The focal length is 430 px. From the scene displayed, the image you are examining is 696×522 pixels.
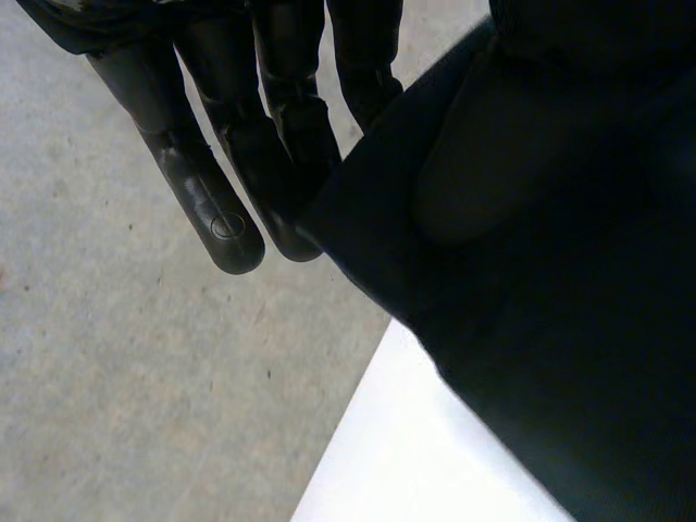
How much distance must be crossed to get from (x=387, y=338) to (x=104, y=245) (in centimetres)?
33.5

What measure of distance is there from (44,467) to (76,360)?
0.371ft

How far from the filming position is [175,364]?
476 mm

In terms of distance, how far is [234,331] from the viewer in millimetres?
490

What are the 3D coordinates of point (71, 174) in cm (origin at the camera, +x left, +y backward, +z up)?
(30.9, -47.2, 10.0)

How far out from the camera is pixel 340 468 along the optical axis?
42.5cm

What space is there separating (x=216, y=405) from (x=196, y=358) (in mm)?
58

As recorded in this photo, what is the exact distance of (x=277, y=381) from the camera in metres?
0.495

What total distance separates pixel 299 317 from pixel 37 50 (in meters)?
0.422

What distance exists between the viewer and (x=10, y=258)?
1.488 feet

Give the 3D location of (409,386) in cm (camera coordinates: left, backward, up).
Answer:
(-5.4, -37.8, -10.8)

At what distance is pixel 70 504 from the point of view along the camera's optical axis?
44.6 centimetres

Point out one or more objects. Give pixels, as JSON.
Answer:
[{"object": "shorts", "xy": [544, 326]}]

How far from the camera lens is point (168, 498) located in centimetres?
46.3

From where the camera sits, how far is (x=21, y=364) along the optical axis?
1.469ft
